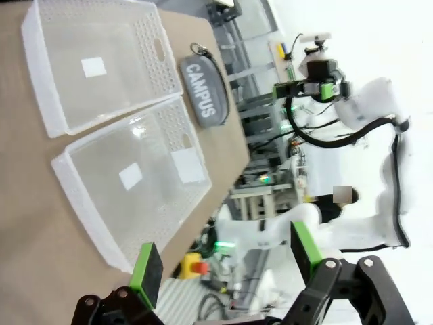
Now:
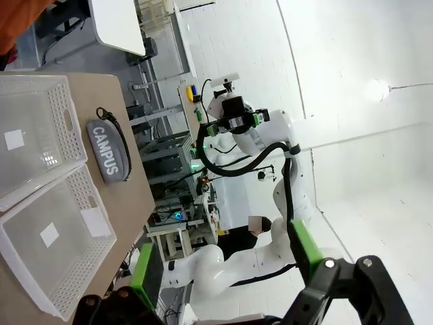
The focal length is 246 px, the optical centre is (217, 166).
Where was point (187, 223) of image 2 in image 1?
[273, 187]
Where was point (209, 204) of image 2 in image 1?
[298, 167]
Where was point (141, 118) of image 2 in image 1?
[230, 76]
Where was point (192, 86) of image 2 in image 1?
[282, 43]
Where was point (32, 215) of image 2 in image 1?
[111, 151]
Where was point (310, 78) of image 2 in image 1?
[400, 44]
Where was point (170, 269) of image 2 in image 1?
[260, 229]
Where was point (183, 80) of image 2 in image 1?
[270, 39]
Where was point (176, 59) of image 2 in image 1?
[262, 19]
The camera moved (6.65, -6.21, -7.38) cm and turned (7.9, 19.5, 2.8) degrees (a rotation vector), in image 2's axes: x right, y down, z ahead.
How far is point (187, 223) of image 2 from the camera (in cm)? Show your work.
Match in image 1: (273, 187)
Lens distortion: small
Corrected for the turn = (273, 187) rotated by (-7.9, -19.5, -2.8) degrees = (190, 221)
Parallax in x = 190 - 187 = 3 px, too small to triangulate
Depth ~ 275.2 cm
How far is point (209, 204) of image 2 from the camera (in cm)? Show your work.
Match in image 1: (298, 167)
Lens distortion: small
Corrected for the turn = (298, 167) rotated by (-7.9, -19.5, -2.8) degrees = (213, 199)
Parallax in y = 199 - 204 = -5 px, too small to triangulate
Depth ~ 263.9 cm
